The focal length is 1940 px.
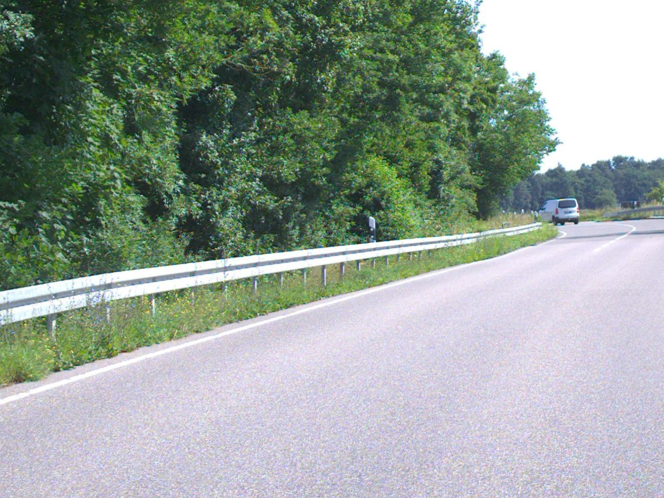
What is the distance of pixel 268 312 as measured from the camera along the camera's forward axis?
85.8 ft

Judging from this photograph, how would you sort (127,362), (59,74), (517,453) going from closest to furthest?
(517,453)
(127,362)
(59,74)

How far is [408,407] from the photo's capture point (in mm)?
14458

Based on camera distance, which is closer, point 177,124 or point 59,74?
point 59,74

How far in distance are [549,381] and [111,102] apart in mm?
12283

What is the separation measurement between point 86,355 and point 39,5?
8338 mm

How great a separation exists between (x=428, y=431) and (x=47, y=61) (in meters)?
13.5

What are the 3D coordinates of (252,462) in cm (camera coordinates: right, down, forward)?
(-47, 124, 1139)

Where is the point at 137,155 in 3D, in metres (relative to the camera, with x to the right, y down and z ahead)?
(-3.02, -1.45, 30.26)

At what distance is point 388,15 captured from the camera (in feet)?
125

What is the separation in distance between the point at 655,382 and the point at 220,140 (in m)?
18.3

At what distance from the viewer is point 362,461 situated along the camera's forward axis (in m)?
11.4

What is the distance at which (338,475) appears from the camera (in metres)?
10.8

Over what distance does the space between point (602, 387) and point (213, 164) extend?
66.6 feet

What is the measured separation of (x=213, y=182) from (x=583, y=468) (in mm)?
23503

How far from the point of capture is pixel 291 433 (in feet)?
41.8

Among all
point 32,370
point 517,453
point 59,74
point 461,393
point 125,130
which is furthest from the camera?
point 125,130

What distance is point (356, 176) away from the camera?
50103mm

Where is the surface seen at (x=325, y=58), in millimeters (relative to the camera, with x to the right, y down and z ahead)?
(-113, -3593, 36859)

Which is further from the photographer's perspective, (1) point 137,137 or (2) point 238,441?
(1) point 137,137

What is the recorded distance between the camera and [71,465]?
36.9 feet

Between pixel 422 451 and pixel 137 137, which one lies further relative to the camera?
pixel 137 137

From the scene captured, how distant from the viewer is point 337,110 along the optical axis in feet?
144
